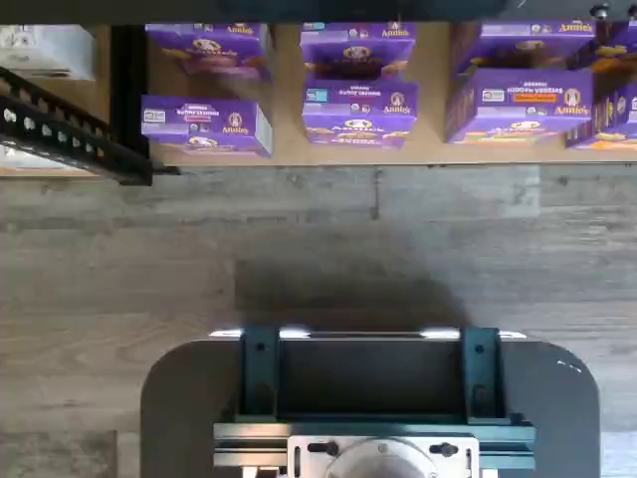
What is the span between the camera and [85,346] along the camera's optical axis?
102.6 centimetres

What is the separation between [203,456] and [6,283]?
0.57 meters

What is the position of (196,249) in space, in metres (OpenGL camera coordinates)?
(-0.222, 0.001, -1.019)

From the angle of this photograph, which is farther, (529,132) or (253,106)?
(529,132)

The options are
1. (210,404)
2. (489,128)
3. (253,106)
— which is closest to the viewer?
(210,404)

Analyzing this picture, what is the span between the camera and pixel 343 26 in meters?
0.73

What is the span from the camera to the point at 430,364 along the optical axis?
0.67 m

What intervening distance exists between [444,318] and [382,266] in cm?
13.5

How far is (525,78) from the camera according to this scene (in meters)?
0.72

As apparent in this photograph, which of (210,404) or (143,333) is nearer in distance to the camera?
(210,404)

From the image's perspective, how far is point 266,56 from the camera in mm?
826

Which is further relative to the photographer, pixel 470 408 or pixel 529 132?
pixel 529 132

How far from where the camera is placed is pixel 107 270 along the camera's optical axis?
102.4cm

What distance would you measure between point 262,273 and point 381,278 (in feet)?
0.67

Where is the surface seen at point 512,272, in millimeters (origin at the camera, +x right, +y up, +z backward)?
(308, -37, -1002)

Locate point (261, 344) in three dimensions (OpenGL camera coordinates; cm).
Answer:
(-7.2, -10.3, -65.5)

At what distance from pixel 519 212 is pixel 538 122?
0.904 ft

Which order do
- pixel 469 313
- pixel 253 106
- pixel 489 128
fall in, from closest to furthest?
pixel 253 106 → pixel 489 128 → pixel 469 313

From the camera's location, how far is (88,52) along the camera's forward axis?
0.91 meters

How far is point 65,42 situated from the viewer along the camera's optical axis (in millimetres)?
827

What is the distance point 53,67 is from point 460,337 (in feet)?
2.18

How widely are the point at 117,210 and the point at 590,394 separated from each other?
77.2 centimetres

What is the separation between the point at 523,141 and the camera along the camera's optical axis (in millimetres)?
910
